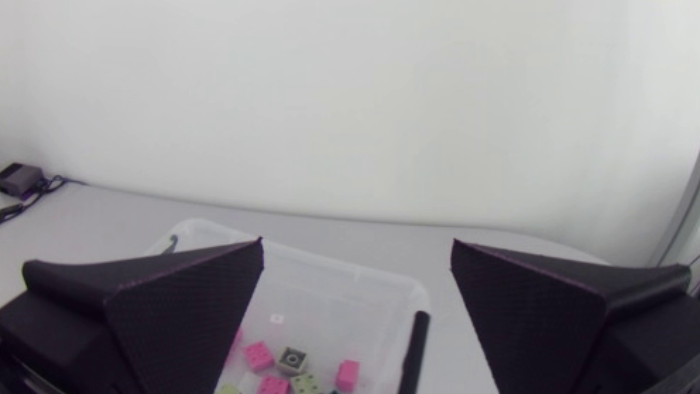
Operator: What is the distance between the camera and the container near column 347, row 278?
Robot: ~30.9 centimetres
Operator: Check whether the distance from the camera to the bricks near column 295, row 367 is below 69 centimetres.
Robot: yes
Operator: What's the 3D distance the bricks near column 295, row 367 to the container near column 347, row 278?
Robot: ~16.0 centimetres
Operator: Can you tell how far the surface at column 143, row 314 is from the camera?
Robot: ~4.8 centimetres
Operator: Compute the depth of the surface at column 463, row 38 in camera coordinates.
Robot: ~47.2 centimetres
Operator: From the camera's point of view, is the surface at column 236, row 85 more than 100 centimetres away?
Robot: no
